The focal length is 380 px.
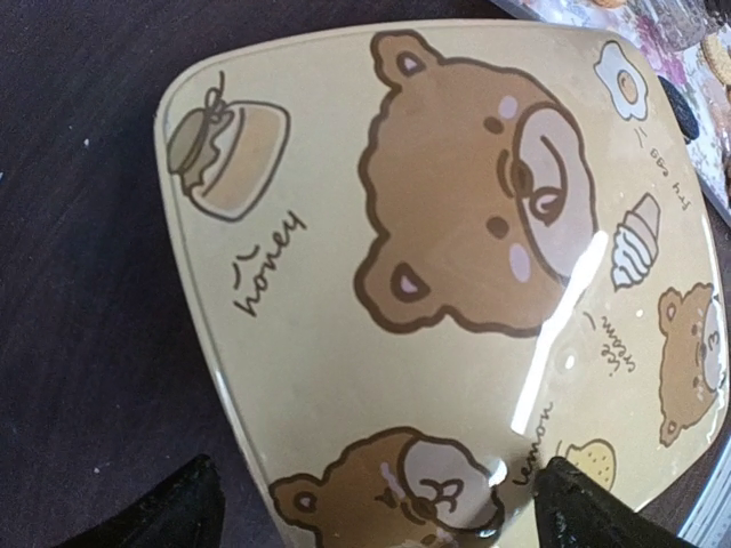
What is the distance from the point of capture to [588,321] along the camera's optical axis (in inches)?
3.80

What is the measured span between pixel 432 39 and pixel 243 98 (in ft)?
0.179

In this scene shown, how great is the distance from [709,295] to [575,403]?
82 millimetres

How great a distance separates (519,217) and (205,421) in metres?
0.137

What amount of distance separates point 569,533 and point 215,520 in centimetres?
9.4

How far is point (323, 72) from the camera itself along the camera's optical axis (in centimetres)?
8.6

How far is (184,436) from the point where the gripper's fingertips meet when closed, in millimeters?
92

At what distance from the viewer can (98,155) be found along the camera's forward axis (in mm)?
126

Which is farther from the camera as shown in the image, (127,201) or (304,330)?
(127,201)

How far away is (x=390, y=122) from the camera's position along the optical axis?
0.088 metres

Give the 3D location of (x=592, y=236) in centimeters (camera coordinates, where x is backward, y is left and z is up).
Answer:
(-9.8, -6.2, 1.4)

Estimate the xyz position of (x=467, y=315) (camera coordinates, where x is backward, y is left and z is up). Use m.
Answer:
(-0.089, -0.022, -0.007)

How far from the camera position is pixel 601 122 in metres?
0.102

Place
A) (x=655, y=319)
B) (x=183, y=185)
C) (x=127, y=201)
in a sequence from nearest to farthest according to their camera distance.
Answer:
(x=183, y=185) < (x=655, y=319) < (x=127, y=201)

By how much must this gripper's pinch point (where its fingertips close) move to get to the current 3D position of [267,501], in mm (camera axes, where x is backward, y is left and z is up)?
(11, 28, 0)

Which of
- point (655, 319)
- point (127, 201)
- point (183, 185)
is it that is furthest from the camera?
point (127, 201)

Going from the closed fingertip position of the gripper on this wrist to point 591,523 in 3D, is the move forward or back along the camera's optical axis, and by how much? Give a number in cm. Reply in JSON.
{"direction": "back", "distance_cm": 3.0}

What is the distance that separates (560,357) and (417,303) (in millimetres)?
43

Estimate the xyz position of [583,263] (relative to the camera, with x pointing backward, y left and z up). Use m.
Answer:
(-0.097, -0.058, 0.006)

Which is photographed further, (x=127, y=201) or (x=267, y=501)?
(x=127, y=201)

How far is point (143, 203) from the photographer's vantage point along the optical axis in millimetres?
131

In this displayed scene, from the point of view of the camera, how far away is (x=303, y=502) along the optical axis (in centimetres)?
8.3

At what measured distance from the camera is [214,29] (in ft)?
0.437

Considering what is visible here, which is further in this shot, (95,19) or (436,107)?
(95,19)

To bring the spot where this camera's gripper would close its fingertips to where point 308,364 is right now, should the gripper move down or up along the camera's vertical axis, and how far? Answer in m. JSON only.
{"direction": "up", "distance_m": 0.035}

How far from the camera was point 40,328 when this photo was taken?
0.401ft

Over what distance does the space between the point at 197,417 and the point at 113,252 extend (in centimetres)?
7.5
